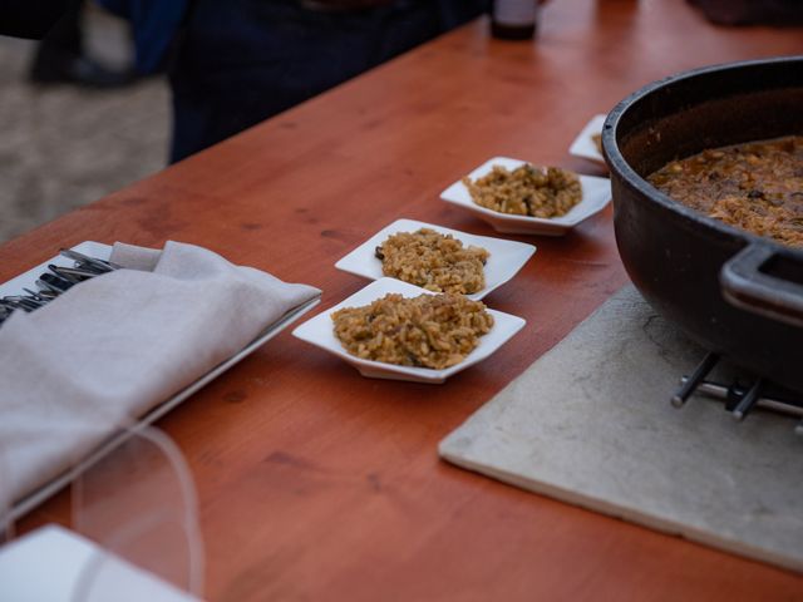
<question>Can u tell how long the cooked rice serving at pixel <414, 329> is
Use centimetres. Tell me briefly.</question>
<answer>Estimated 11.3 centimeters.</answer>
